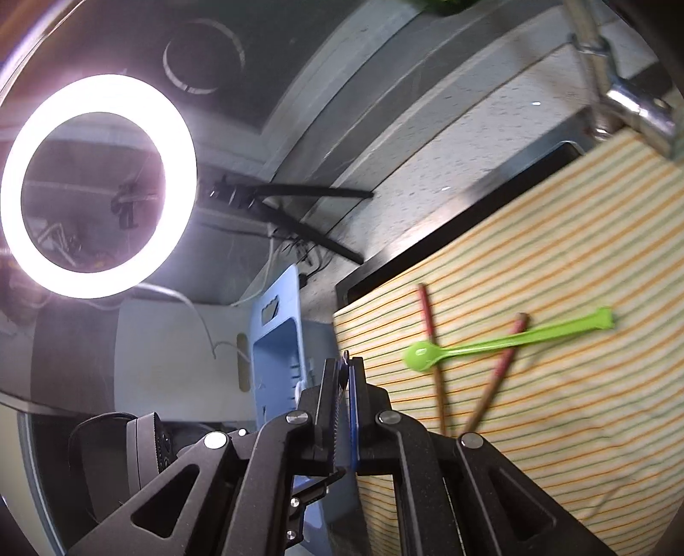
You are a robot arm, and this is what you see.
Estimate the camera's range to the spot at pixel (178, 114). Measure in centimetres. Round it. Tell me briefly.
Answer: About 16 cm from the camera.
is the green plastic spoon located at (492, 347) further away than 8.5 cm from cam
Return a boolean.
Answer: true
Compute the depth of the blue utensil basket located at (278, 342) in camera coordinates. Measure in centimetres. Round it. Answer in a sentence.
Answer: The depth is 40 cm.
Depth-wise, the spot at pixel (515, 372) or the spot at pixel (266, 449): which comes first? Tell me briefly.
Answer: Should be the spot at pixel (266, 449).
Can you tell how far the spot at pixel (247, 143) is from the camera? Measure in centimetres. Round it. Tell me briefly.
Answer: Approximately 37 cm.
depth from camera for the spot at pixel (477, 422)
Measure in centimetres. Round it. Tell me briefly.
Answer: About 16 cm.
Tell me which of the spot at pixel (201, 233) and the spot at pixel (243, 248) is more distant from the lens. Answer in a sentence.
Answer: The spot at pixel (243, 248) is the more distant one.
